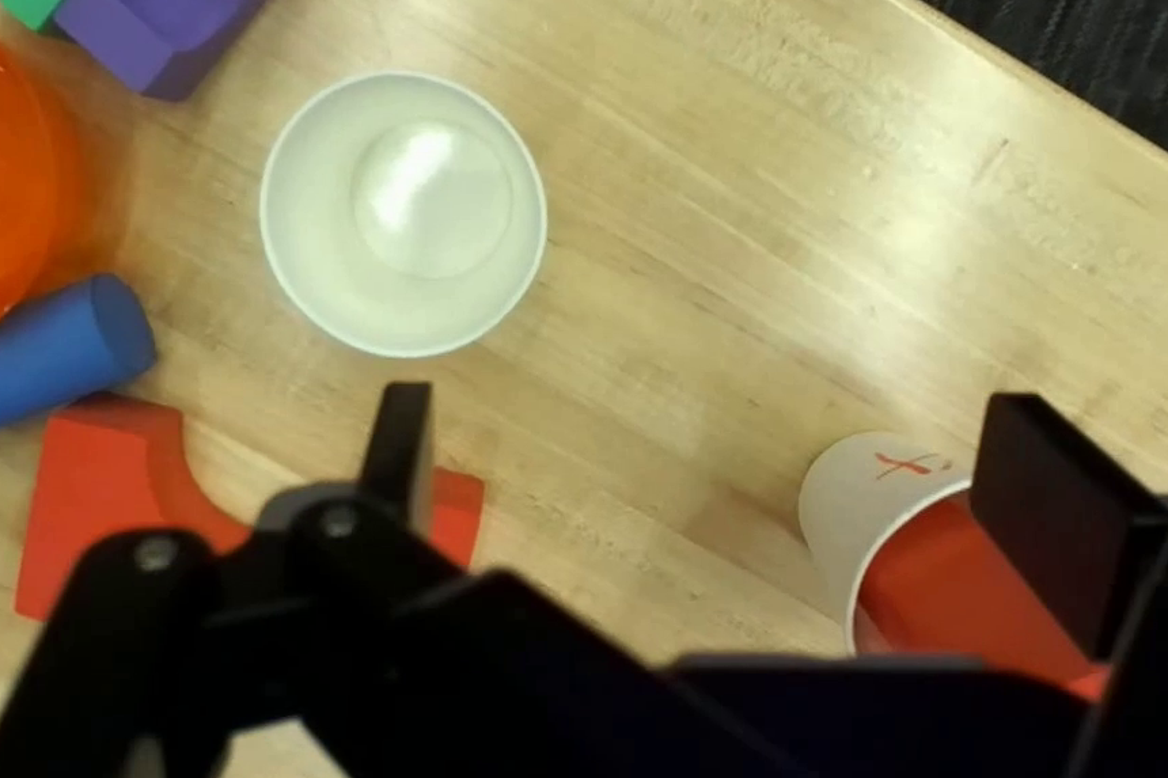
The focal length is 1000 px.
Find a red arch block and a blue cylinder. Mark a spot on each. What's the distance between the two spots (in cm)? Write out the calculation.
Red arch block: pixel (106, 493), depth ~ 34.0 cm
Blue cylinder: pixel (22, 356), depth ~ 32.9 cm
Gap in the image plane ~ 5.3 cm
Depth gap = 34.0 - 32.9 = 1.1 cm
Straight-line distance = sqrt(gap in the image plane**2 + depth gap**2) = sqrt(5.3**2 + 1.1**2) = 5.4 cm
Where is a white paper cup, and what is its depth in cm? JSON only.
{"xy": [860, 504], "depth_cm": 31.5}
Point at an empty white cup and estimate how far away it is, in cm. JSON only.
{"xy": [404, 213], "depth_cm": 32.8}
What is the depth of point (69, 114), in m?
0.352
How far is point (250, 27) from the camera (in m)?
0.352
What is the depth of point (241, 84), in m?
0.355
